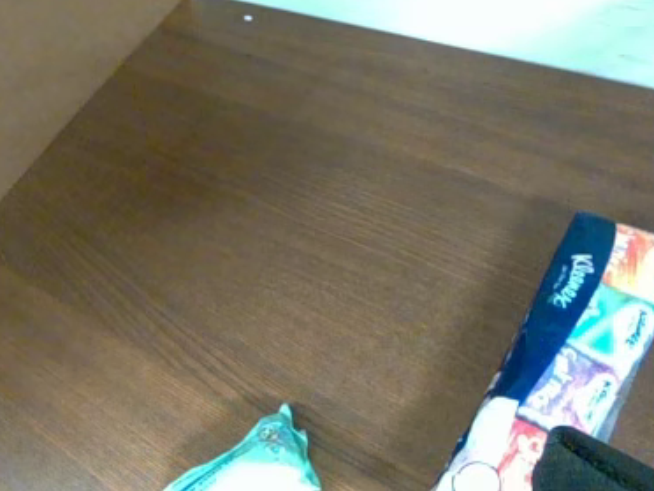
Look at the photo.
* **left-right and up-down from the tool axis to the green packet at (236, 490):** left by 1.5 centimetres, down by 22.6 centimetres
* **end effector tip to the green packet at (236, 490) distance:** 30.1 centimetres
